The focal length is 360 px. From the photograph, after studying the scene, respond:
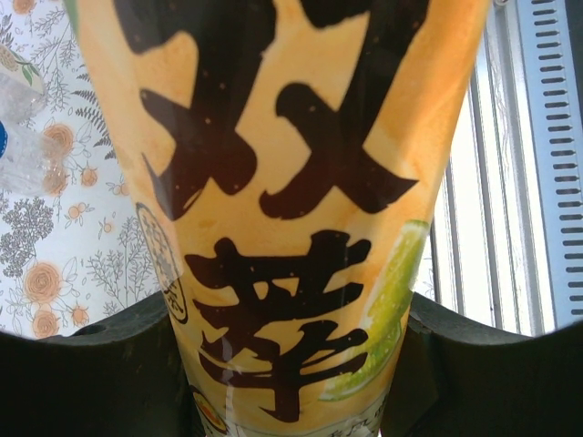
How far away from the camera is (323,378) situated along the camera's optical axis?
74 mm

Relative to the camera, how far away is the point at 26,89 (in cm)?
37.9

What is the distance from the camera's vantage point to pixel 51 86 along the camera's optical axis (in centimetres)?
38.4

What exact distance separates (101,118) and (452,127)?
396mm

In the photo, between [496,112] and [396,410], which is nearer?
[396,410]

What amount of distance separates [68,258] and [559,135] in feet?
1.56

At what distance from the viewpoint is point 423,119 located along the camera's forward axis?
5.1 cm

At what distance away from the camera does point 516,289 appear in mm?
299

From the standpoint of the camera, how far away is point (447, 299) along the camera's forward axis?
30.5cm

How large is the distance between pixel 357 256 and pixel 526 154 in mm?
324

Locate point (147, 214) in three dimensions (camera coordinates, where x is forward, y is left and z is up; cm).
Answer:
(6.1, 2.4, 0.1)

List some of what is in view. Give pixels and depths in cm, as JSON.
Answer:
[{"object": "yellow bottle", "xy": [292, 183], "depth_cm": 5.2}]

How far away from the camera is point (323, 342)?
0.225ft

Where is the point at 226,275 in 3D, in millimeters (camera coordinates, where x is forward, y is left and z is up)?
(61, 10, -10)

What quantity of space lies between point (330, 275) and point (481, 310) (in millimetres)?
295

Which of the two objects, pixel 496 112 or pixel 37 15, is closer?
pixel 496 112

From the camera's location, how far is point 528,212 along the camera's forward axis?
0.998ft
